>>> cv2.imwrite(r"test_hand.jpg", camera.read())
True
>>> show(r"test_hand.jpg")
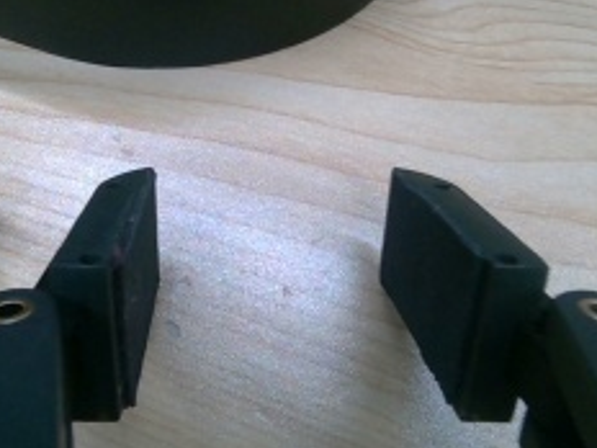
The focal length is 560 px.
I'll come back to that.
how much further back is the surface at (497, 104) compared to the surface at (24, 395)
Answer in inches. 3.5 inches
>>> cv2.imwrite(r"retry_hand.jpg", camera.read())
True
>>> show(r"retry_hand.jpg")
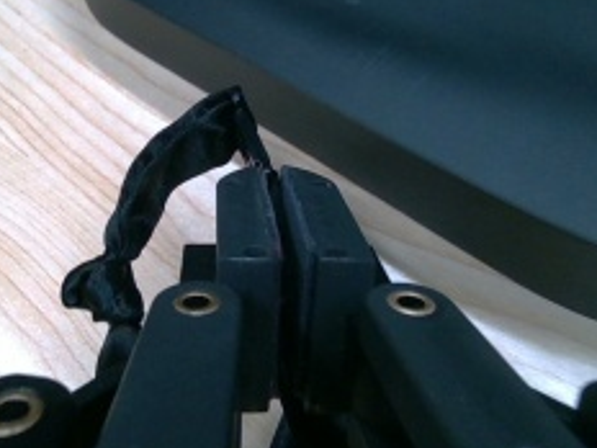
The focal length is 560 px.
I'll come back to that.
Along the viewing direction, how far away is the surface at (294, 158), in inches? 6.5 inches
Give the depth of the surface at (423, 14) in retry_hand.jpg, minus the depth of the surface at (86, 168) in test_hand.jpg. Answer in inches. 2.7 inches
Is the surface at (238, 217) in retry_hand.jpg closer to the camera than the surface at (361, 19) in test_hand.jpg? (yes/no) yes
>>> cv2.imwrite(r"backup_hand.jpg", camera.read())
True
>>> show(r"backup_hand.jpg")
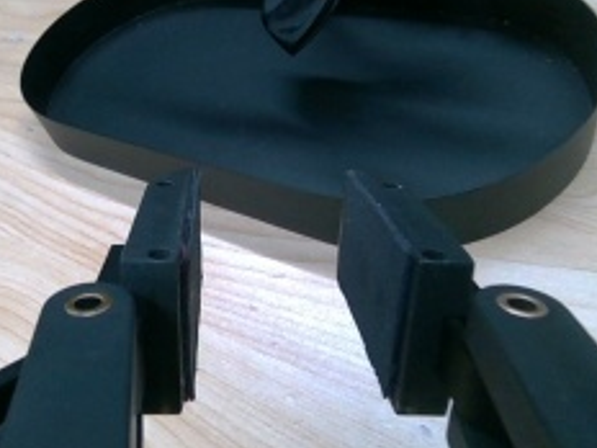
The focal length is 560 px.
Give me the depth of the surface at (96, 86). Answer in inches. 12.6 inches
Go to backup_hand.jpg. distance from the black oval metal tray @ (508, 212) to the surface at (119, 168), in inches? 6.8 inches
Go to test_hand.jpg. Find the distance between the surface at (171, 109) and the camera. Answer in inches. 5.0 inches
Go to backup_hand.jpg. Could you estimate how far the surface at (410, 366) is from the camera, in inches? 3.2 inches
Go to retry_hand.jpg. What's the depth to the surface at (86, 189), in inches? 6.4 inches
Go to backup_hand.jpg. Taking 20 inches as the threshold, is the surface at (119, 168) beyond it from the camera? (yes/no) no
